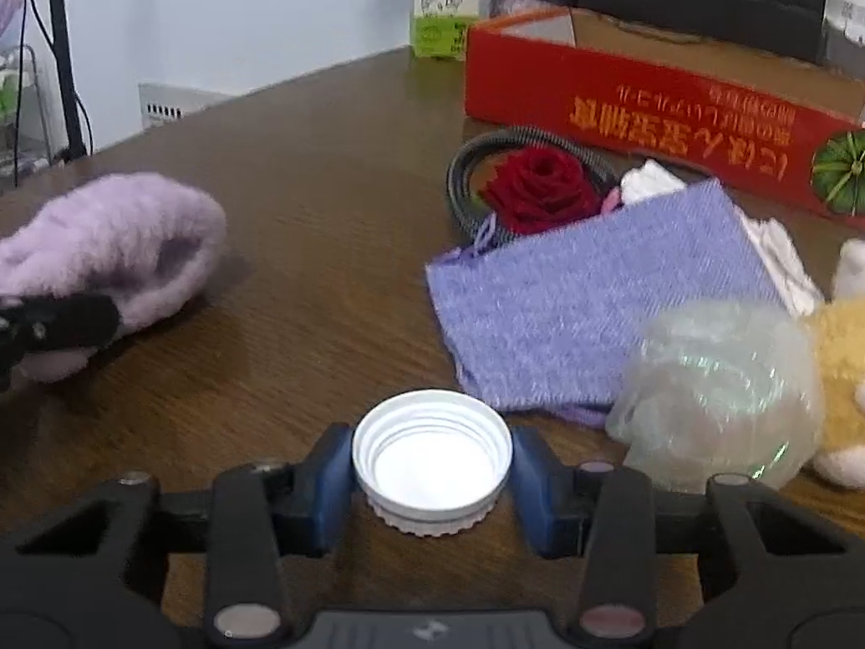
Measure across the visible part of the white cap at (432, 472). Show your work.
Real size ≈ 3.5 cm
Edge pixels: (432, 389), (432, 537)
Apparent size = 537 − 389 = 148 px
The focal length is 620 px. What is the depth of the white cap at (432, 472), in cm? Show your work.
Depth = focal length × real size / apparent size = 620 × 3.5 / 148 = 14.7 cm
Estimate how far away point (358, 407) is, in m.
0.203
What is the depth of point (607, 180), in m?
0.292
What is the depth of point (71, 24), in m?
1.257
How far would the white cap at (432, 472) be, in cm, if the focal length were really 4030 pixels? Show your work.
Depth = focal length × real size / apparent size = 4030 × 3.5 / 148 = 95.3 cm
